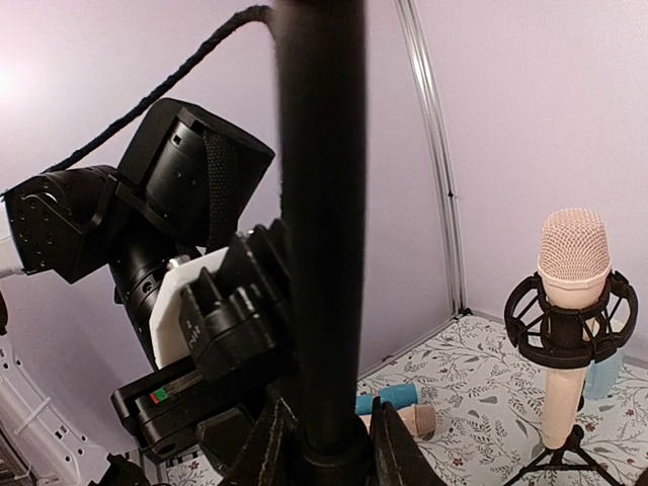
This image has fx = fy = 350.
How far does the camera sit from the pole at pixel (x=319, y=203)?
1.5 inches
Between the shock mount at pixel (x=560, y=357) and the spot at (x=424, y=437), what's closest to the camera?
the shock mount at pixel (x=560, y=357)
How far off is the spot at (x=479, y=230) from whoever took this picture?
28.0 inches
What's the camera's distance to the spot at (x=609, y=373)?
13.8 inches
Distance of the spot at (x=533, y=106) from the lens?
20.1 inches
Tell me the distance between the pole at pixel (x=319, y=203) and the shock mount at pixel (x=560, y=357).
8.3 inches
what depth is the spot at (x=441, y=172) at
29.0 inches
